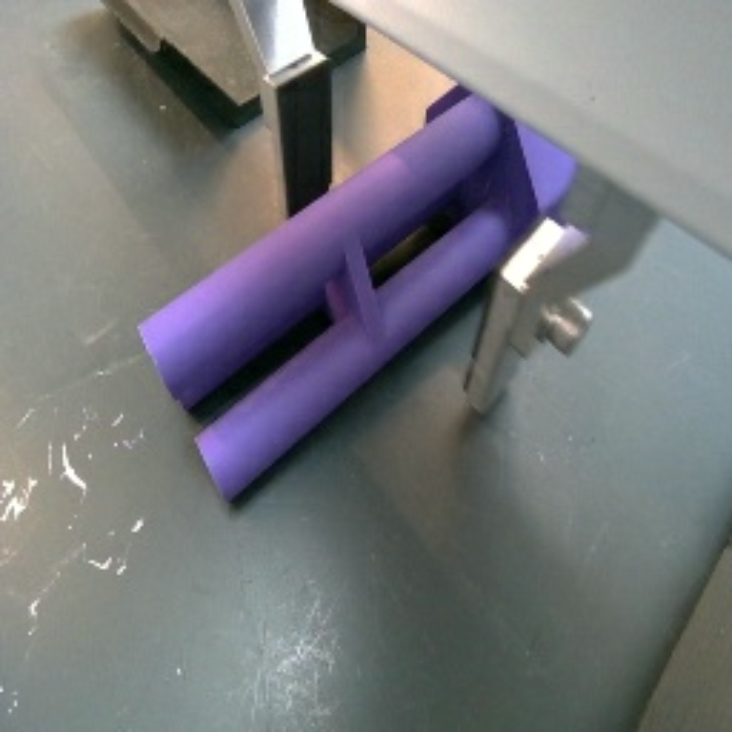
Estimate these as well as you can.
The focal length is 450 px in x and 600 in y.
<question>Depth comparison between the spot at (433, 576) and the spot at (52, 401): which is farther?</question>
<answer>The spot at (52, 401) is deeper.</answer>
<question>What's the z-distance of the spot at (350, 293) from the camera?</question>
<answer>Somewhere near 12.3 cm.</answer>
<question>The spot at (721, 324) vs the spot at (78, 564): how much deeper into the scene is the first?</question>
<answer>Looks like 3.8 cm.</answer>
<question>Along the optical axis, what's the offset from the spot at (195, 693) to the spot at (410, 430)?</question>
<answer>Looks like 3.1 cm.</answer>
<question>Please estimate how far the spot at (433, 576) lies from the spot at (195, 693).</question>
<answer>Best guess: 6.0 cm.</answer>
